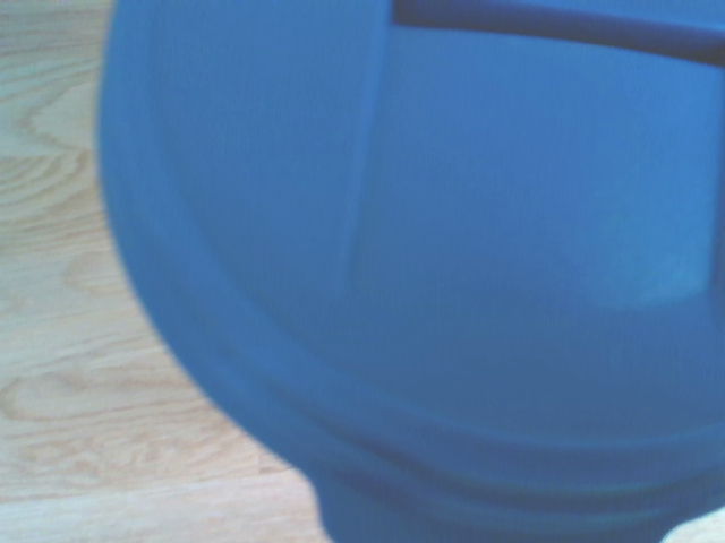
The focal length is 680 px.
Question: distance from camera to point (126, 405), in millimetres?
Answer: 287 millimetres.

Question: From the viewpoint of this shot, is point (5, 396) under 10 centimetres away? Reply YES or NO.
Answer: NO.

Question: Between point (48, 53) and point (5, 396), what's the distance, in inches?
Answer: 6.4 inches.

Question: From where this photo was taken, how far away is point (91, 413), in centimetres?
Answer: 28.6 centimetres.

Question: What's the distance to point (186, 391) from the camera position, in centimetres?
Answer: 29.0 centimetres.

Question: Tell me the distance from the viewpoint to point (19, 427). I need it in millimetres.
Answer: 283 millimetres.

